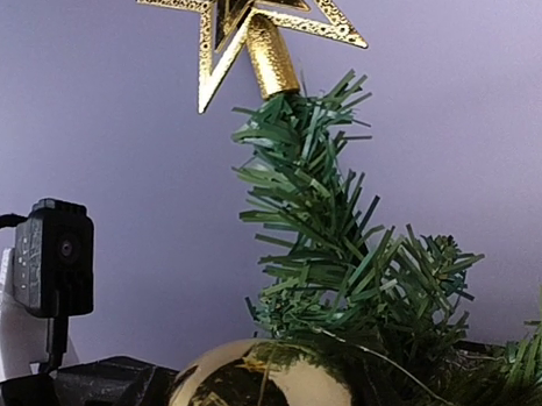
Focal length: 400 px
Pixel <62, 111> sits 46 centimeters from the camera.
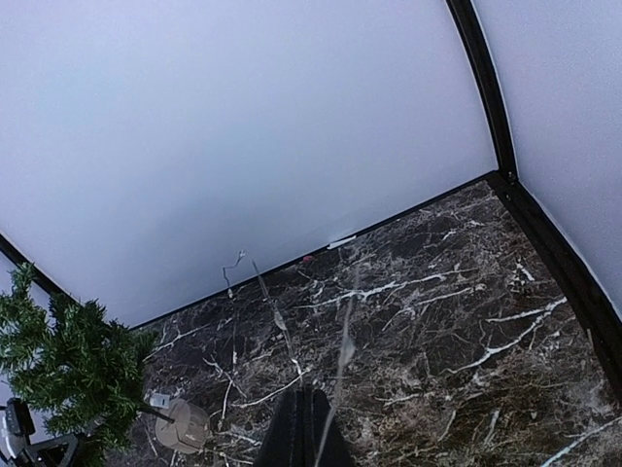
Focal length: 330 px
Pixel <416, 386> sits 39 centimeters from the camera.
